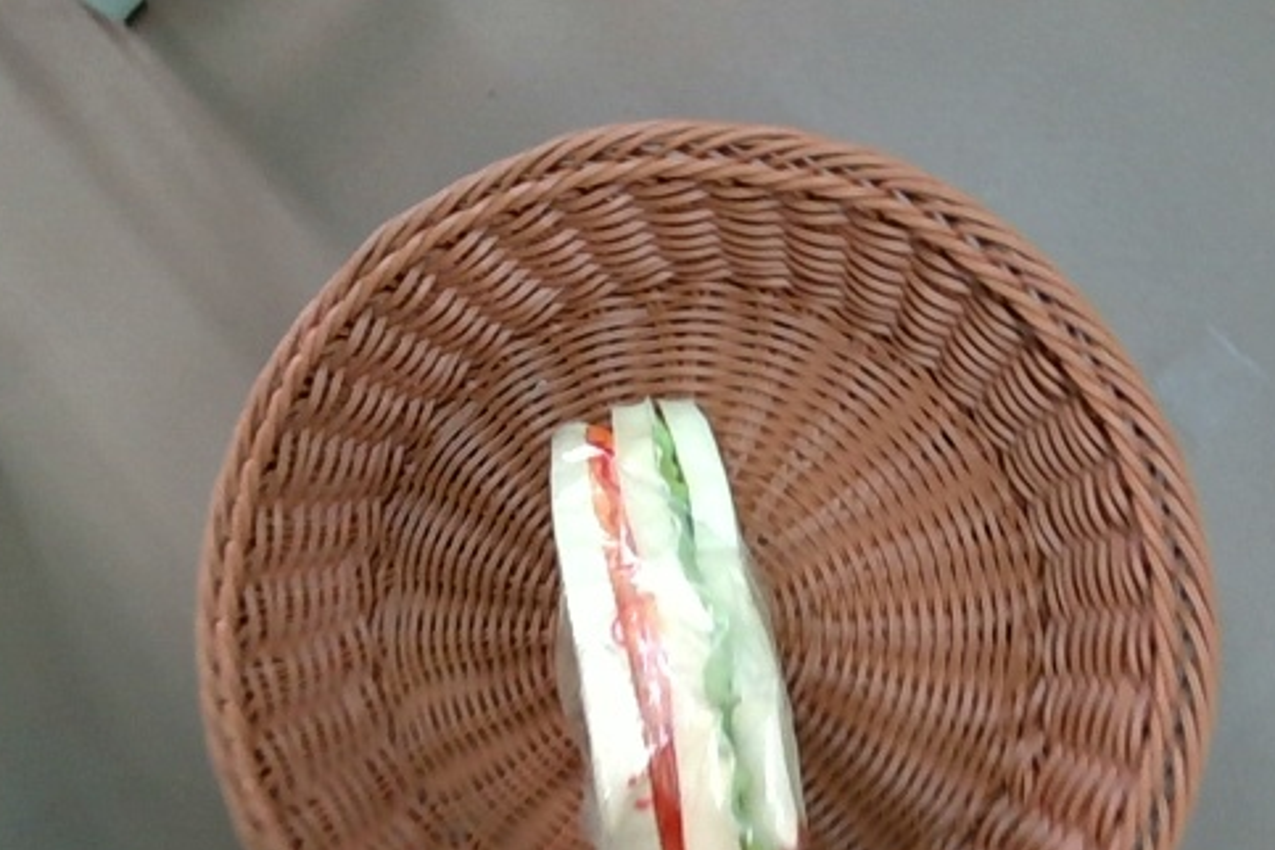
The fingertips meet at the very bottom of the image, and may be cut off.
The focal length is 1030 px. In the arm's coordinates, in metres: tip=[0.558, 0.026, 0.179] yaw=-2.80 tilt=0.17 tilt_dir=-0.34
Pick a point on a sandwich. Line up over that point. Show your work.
Sandwich: at (671, 666)
Where the gripper would land: (673, 728)
Offset right in the picture: about -0.001 m
Offset up in the picture: about 0.011 m
Picture right, in the arm's axes = (cos(yaw), sin(yaw)) = (cos(-2.80), sin(-2.80)) = (-0.942, -0.335)
Picture up, in the arm's axes = (-sin(yaw), cos(yaw)) = (0.335, -0.942)
Move = offset right * picture right + offset up * picture up = -0.001 * (-0.942, -0.335) + 0.011 * (0.335, -0.942) = (0.005, -0.010) m
New position = tip + move = (0.558, 0.026) + (0.005, -0.010) = (0.563, 0.016) m
Length of the move = sqrt(0.005^2 + (-0.010)^2) = 0.011 m
Already lined up (within 0.02 m)? 0.011 < 0.02, so yes
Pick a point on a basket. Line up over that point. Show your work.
Basket: at (996, 399)
Where the gripper would land: (673, 728)
Offset right in the picture: about 0.086 m
Offset up in the picture: about 0.079 m
Picture right, in the arm's axes = (cos(yaw), sin(yaw)) = (cos(-2.80), sin(-2.80)) = (-0.942, -0.335)
Picture up, in the arm's axes = (-sin(yaw), cos(yaw)) = (0.335, -0.942)
Move = offset right * picture right + offset up * picture up = 0.086 * (-0.942, -0.335) + 0.079 * (0.335, -0.942) = (-0.055, -0.103) m
New position = tip + move = (0.558, 0.026) + (-0.055, -0.103) = (0.503, -0.077) m
Length of the move = sqrt((-0.055)^2 + (-0.103)^2) = 0.117 m
Already lined up (within 0.02 m)? 0.117 >= 0.02, so no
